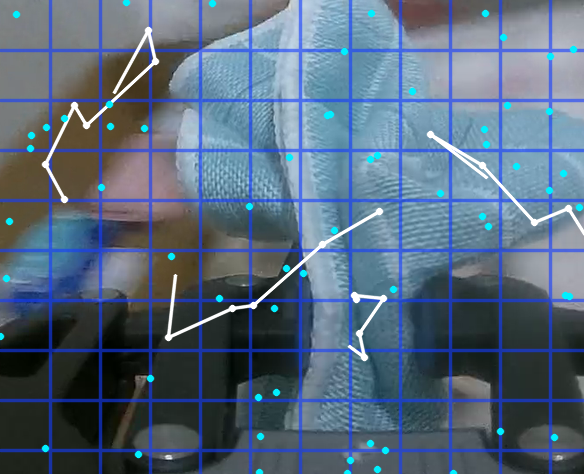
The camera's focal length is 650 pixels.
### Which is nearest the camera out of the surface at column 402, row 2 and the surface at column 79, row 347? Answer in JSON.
{"estimate": "surface at column 79, row 347"}

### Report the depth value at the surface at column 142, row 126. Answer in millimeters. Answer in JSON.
{"estimate_mm": 596}

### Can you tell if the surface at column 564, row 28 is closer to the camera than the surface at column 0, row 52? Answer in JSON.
{"estimate": true}

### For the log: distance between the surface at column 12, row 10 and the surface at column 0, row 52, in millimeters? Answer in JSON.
{"estimate_mm": 111}

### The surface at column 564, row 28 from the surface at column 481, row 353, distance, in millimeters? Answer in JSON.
{"estimate_mm": 507}

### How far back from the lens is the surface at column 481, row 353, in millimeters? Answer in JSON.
{"estimate_mm": 90}

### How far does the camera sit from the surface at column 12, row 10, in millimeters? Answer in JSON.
{"estimate_mm": 1378}

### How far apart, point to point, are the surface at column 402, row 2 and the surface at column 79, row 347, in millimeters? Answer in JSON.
{"estimate_mm": 1525}

